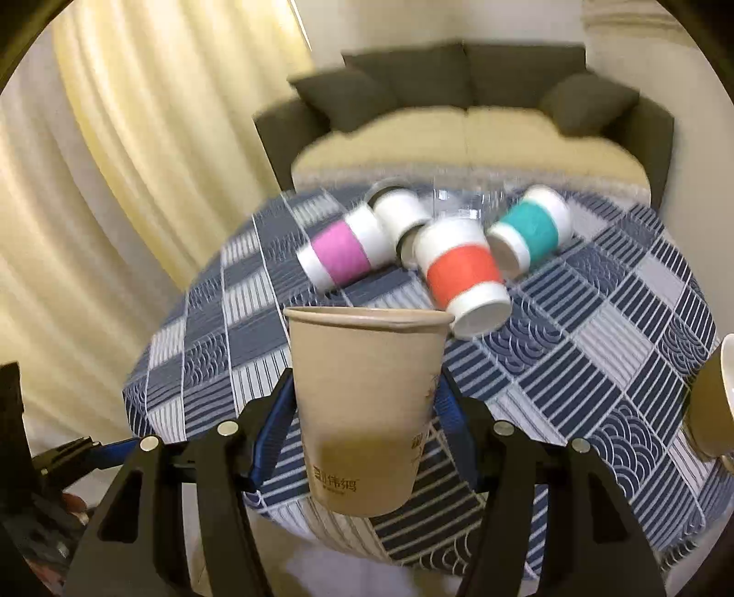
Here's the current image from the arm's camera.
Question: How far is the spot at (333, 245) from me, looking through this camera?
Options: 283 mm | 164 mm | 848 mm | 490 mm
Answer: 283 mm

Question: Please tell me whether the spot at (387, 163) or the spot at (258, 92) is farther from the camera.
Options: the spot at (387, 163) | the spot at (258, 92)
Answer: the spot at (258, 92)

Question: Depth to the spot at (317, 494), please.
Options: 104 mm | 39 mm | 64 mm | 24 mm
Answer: 104 mm

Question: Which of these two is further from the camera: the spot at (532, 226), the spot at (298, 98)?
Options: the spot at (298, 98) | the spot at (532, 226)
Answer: the spot at (298, 98)

